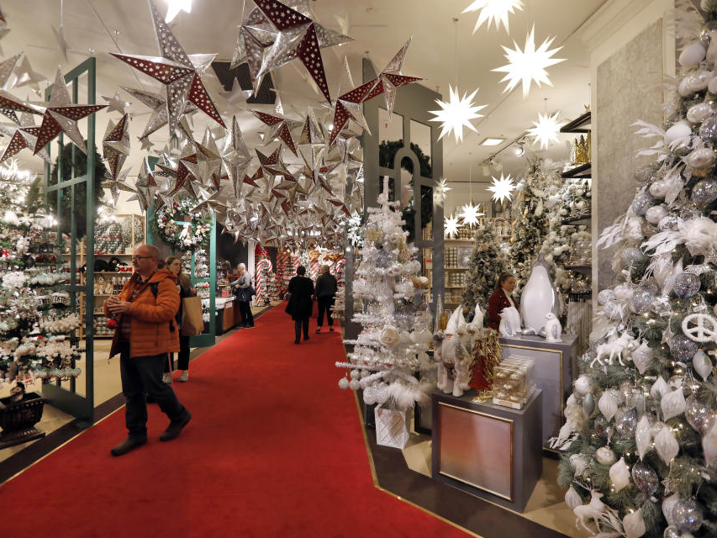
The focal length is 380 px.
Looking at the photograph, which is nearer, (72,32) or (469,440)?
(469,440)

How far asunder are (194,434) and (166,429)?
24 centimetres

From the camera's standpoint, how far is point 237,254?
16.2 metres

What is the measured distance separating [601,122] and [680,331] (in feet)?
9.07

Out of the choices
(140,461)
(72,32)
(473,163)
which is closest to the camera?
(140,461)

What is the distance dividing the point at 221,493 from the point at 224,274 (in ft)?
40.3

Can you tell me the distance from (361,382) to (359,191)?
4.44 m

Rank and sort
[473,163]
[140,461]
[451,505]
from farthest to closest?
1. [473,163]
2. [140,461]
3. [451,505]

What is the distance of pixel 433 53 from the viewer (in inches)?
171

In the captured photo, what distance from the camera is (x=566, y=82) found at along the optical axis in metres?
5.05

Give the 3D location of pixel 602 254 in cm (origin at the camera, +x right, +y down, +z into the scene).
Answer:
(228, -14, 358)

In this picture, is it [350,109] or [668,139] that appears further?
[350,109]

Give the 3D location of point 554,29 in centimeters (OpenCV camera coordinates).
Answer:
(204, -250, 398)

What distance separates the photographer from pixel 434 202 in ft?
13.9

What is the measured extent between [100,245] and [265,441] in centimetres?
724

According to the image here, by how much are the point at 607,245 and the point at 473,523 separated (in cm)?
181

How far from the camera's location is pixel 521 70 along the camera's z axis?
122 inches

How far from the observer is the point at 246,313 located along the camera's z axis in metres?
9.73

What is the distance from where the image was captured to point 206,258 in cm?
754

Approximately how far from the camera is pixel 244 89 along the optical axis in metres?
4.90

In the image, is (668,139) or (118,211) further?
(118,211)

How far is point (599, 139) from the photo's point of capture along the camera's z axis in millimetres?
3701

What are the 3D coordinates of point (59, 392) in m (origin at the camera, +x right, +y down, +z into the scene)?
(-3.18, 1.31, 3.99)
